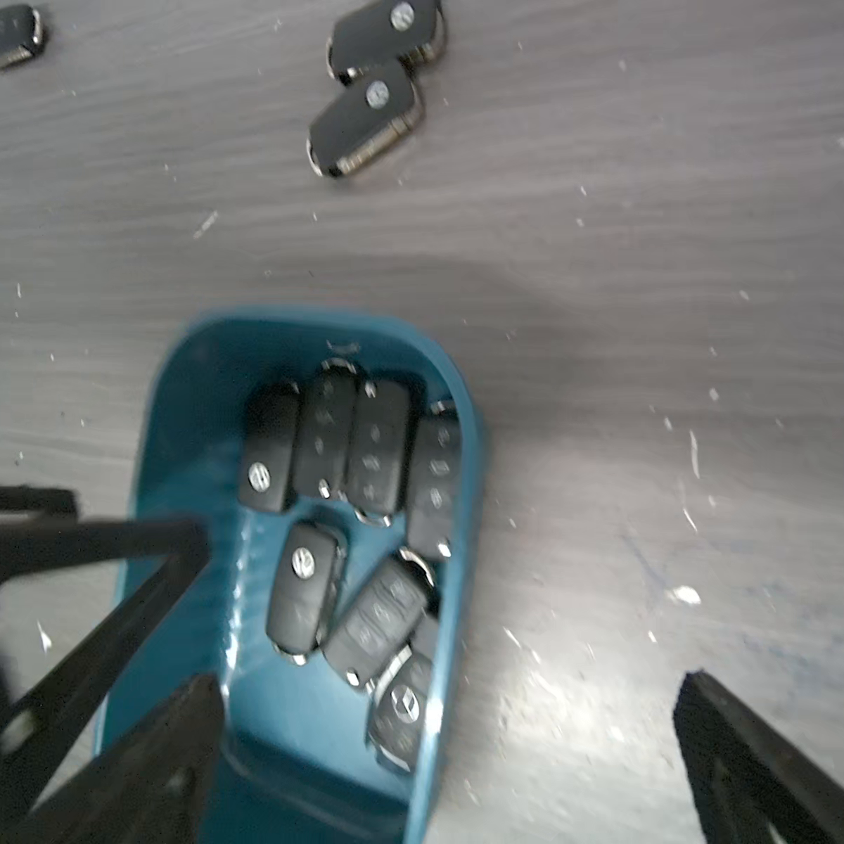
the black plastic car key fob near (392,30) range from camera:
250 millimetres
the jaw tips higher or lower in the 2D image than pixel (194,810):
higher
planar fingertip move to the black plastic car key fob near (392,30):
40 millimetres to the left and 150 millimetres up
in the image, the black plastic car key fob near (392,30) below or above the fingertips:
above
